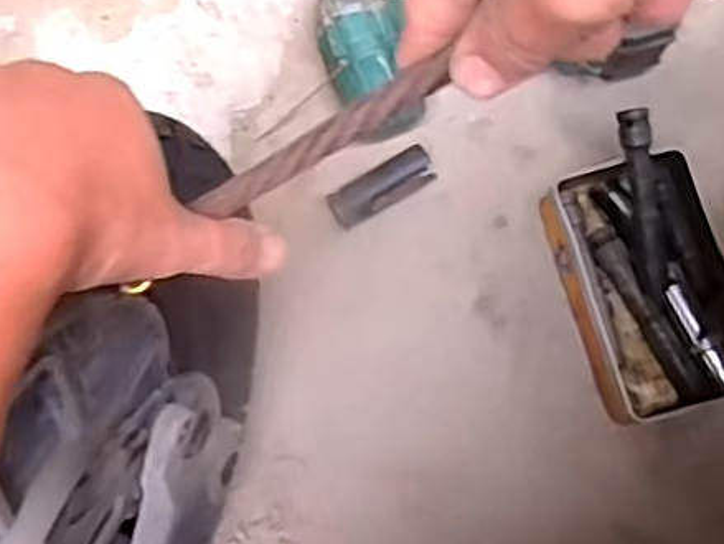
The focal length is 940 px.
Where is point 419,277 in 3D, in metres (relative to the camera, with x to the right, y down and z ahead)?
(0.041, 0.003, 0.665)

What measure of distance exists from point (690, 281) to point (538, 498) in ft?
0.597

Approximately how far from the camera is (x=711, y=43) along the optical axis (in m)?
0.687

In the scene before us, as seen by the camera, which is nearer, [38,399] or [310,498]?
[38,399]

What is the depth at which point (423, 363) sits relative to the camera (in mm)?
661

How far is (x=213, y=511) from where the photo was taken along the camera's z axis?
46.7 centimetres

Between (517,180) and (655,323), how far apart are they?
0.458ft

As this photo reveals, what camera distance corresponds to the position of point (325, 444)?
2.124 ft

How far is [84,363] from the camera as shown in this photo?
1.400ft

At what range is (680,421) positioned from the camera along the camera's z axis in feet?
2.137

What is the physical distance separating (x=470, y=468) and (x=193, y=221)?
1.231 feet

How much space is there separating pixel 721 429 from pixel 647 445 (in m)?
0.053

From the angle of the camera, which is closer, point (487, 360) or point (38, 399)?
point (38, 399)

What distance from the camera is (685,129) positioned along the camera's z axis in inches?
27.01

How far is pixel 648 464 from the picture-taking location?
647mm

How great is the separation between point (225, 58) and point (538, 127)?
0.240 meters

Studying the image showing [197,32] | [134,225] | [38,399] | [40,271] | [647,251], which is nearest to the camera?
[40,271]

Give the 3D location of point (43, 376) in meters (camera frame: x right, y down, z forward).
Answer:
(-0.130, 0.042, 0.394)

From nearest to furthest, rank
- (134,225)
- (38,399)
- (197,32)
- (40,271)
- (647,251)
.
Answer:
(40,271) < (134,225) < (38,399) < (647,251) < (197,32)

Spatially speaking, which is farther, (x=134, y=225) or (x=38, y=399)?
(x=38, y=399)

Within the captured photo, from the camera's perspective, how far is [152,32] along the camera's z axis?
0.697 m

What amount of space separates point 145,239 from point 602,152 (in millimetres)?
464

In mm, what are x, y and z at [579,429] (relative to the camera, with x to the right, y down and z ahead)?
(149, 107, 652)
